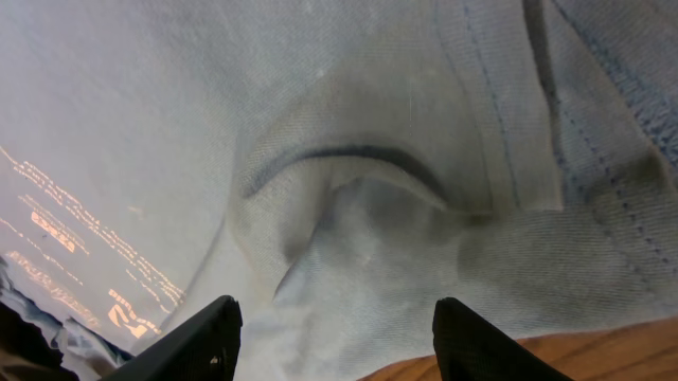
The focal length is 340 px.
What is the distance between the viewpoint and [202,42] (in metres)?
0.108

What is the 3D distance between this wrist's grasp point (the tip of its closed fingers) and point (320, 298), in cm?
6.2

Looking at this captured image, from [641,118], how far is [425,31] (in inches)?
1.93

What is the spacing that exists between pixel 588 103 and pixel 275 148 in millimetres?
86

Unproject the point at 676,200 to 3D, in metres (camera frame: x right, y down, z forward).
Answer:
(0.076, 0.003, 0.076)

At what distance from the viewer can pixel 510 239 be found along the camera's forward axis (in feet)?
0.325

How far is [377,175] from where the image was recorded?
0.346 ft

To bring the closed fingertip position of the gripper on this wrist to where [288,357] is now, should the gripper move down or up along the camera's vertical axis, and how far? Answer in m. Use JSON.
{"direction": "down", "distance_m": 0.063}

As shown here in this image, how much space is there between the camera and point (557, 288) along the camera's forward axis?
0.101 metres

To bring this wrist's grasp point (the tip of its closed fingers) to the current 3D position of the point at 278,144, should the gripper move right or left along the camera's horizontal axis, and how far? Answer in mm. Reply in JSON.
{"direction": "left", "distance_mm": 19}

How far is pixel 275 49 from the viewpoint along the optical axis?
0.098 metres

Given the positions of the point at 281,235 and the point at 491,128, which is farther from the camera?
the point at 281,235

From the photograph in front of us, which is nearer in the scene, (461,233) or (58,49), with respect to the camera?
(461,233)

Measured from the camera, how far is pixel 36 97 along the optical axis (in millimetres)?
167

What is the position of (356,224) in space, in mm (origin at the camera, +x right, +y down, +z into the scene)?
(7, 13, 122)

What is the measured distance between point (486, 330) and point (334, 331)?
10.6 centimetres

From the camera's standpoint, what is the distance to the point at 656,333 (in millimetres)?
96

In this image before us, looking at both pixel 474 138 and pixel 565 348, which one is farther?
pixel 565 348

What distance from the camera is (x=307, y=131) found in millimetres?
108

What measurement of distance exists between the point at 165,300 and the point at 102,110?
0.141 metres

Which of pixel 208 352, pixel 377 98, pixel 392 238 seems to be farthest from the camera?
pixel 392 238

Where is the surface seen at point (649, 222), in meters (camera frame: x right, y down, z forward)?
(0.074, 0.008, 0.081)

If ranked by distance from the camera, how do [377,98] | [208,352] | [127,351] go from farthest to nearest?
1. [127,351]
2. [377,98]
3. [208,352]

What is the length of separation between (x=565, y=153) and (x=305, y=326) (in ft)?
0.455

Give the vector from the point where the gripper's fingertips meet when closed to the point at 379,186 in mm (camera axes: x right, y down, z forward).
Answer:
(14, -36, 13)

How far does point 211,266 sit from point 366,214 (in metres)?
0.106

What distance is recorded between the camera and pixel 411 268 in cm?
12.1
